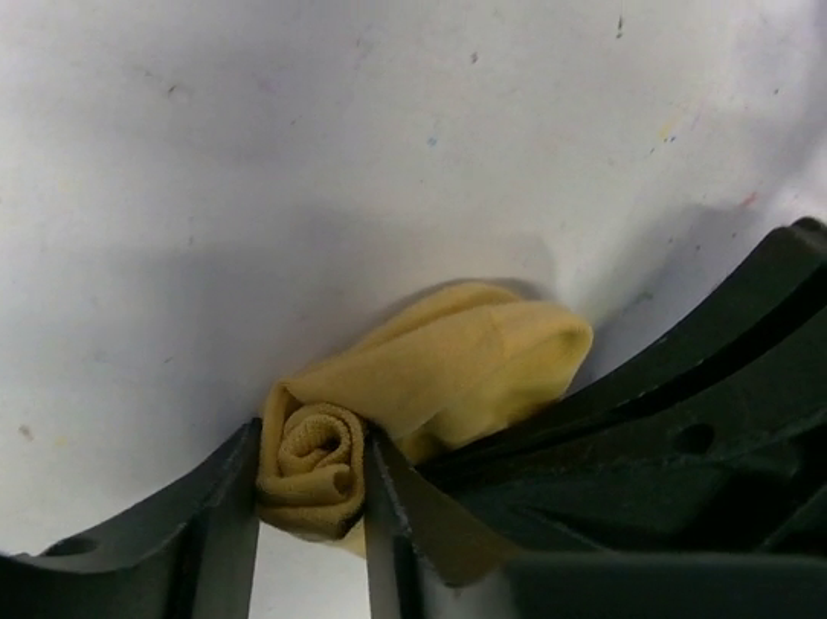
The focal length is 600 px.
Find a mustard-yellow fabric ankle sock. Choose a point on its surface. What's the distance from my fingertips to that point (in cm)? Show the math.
Where the fingertips would meet: pixel (312, 437), depth ~ 14.9 cm
Mustard-yellow fabric ankle sock: pixel (476, 356), depth ~ 13.3 cm
Forward = object depth - fingertip depth = 13.3 - 14.9 = -1.6 cm
Right of the fingertips ~ 3.7 cm
Down from the fingertips ~ -2.0 cm
Distance = sqrt(forward**2 + right**2 + down**2) = sqrt((-1.6)**2 + 3.7**2 + (-2.0)**2) = 4.5 cm
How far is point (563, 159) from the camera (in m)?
0.14
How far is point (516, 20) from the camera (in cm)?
11.7
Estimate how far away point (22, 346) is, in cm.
11.8
